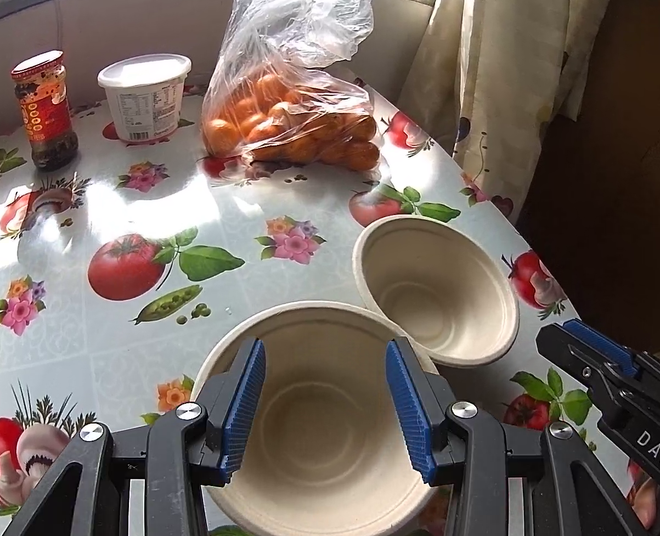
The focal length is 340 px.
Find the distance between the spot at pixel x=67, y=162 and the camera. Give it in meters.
0.300
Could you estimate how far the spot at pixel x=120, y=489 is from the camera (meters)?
0.060
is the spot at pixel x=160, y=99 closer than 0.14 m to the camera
no
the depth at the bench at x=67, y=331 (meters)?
0.189
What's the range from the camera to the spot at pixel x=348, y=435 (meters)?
0.191
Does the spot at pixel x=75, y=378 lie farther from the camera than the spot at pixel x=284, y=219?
no
